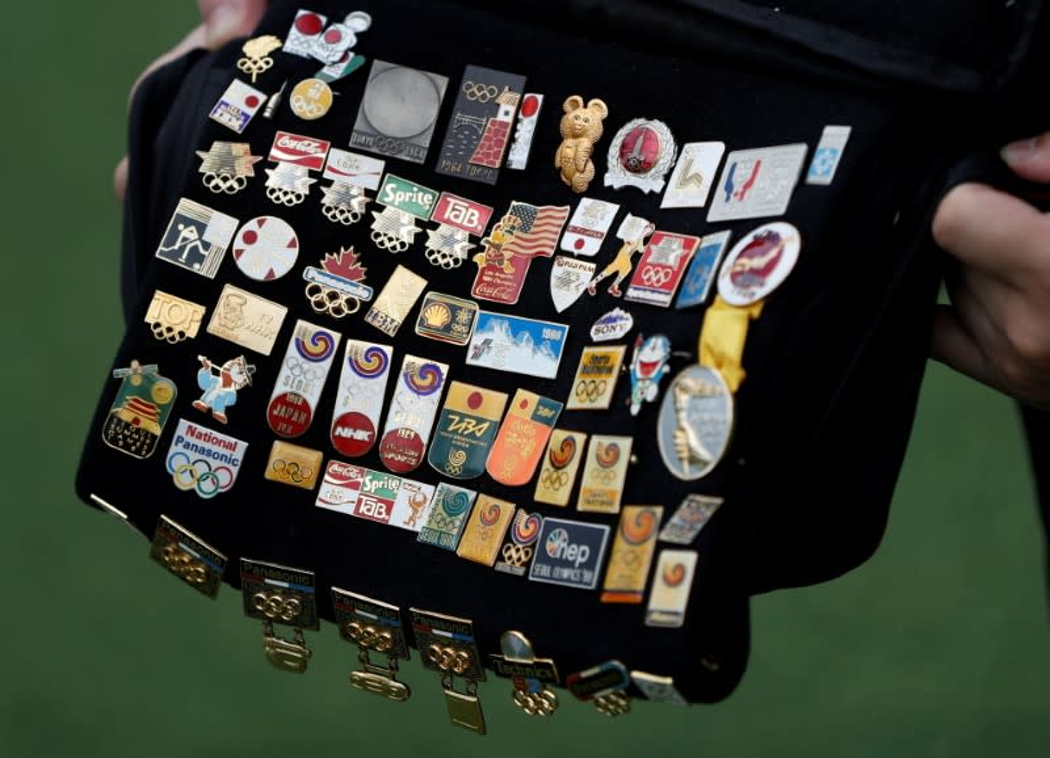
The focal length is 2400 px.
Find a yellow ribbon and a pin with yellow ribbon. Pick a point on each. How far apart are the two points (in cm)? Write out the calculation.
Yellow ribbon: at (726, 339), depth: about 64.2 cm
Pin with yellow ribbon: at (722, 353), depth: about 64.2 cm
Gap across the image: about 0.4 cm
Depth gap = 64.2 - 64.2 = 0.0 cm
Distance = sqrt(gap across the image^2 + depth gap^2) = sqrt(0.4^2 + 0.0^2) = 0.4 cm
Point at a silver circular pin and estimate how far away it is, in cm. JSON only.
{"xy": [694, 422], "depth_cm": 64.3}
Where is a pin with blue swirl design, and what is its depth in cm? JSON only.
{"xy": [301, 379], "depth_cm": 71.9}
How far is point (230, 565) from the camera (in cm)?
72.6
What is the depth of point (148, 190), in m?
0.787
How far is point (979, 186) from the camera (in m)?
0.630
